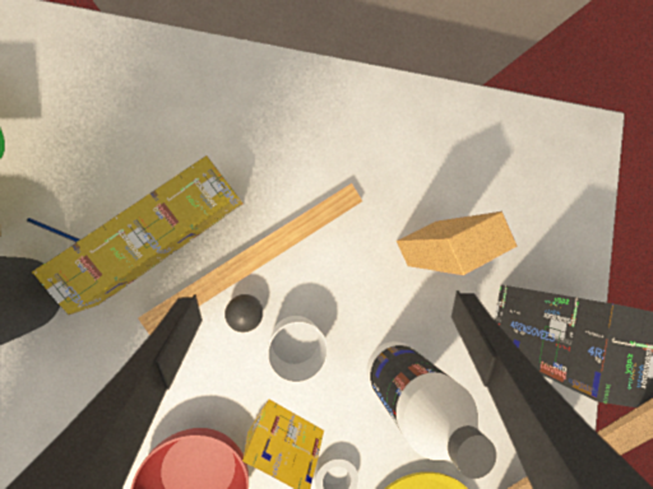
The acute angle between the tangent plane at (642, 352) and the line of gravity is 90°.
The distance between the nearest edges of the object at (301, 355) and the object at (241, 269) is 6.2 cm.
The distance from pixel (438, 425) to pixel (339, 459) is 16.4 cm.
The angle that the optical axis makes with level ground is 82°.
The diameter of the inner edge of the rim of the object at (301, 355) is 5.8 cm.
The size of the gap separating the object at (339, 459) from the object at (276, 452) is 1.0 cm.
